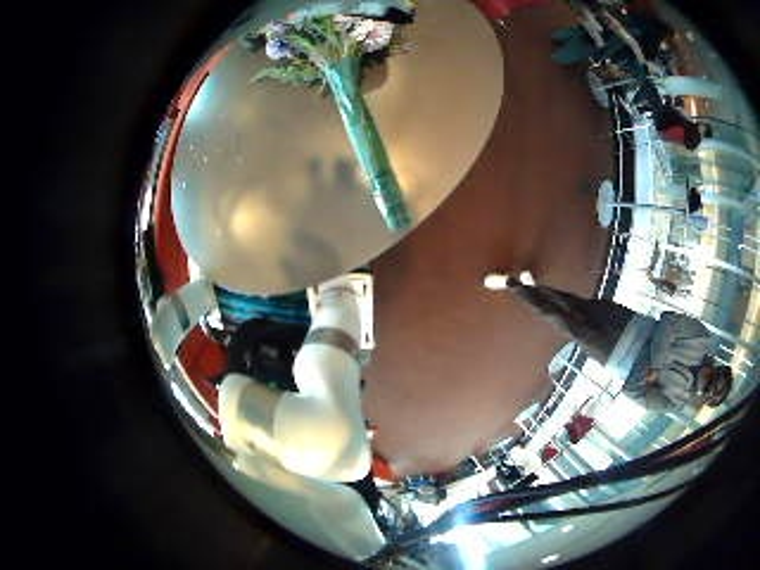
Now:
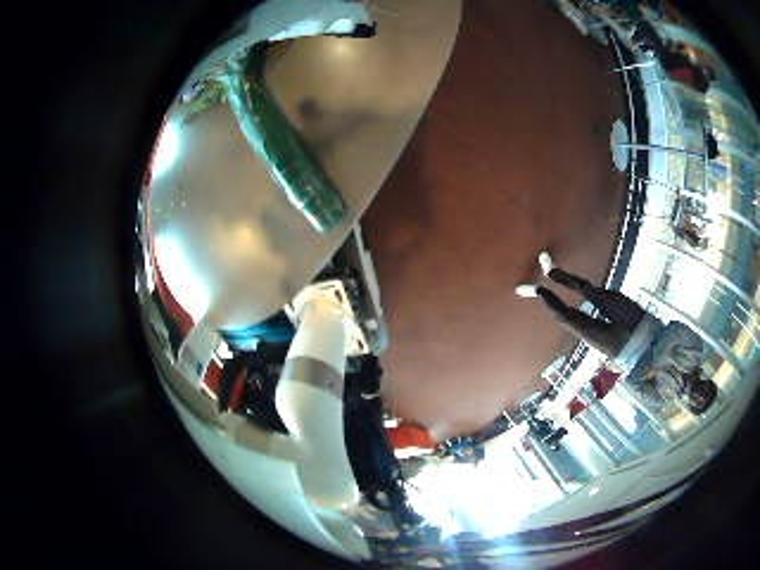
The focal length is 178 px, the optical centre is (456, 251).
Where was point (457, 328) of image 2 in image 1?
[436, 359]
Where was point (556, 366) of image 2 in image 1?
[531, 412]
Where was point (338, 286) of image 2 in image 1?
[367, 281]
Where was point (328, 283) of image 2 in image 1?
[360, 276]
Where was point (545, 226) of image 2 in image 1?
[529, 266]
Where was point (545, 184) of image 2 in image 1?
[532, 232]
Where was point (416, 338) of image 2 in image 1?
[395, 363]
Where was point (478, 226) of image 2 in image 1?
[470, 263]
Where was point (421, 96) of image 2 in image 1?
[467, 159]
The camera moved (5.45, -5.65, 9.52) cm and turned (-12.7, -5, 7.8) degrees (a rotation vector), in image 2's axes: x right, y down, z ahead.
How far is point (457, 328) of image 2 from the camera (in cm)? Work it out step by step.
Same point in image 1: (436, 359)
Lens distortion: too large to triangulate
Depth ≈ 141.7 cm
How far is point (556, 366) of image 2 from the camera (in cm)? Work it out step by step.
Same point in image 1: (531, 412)
Lens distortion: too large to triangulate
Depth ≈ 274.1 cm
